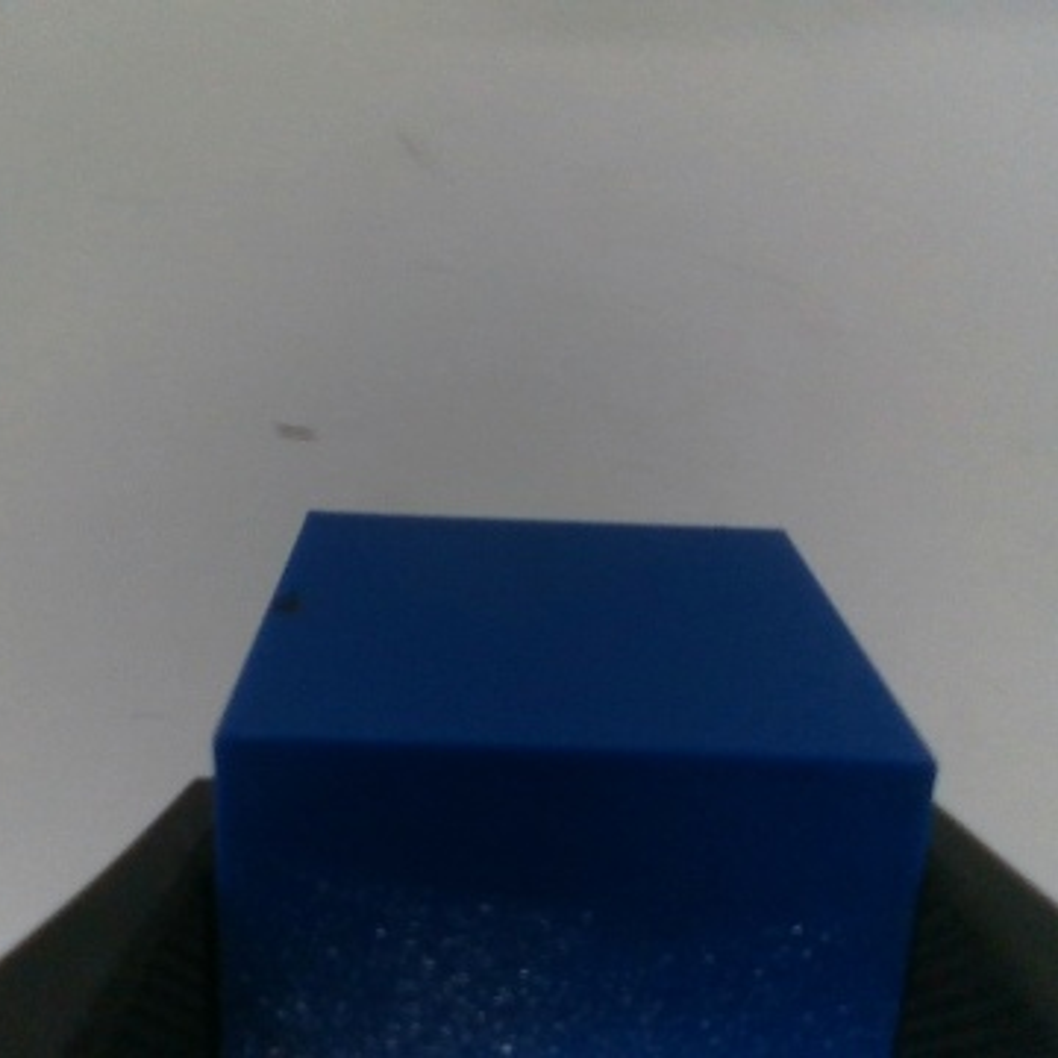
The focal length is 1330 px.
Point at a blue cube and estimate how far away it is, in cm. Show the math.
Pixel: (577, 765)
Opposite edges: (218, 786), (930, 786)
Size in pixels = 930 - 218 = 712 px
Actual size ≈ 5.5 cm
Distance from the camera = focal length · actual size / size in pixels = 1330 · 5.5 / 712 = 10.3 cm
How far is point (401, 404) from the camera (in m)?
0.279
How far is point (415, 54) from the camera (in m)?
0.268
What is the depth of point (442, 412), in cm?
27.9
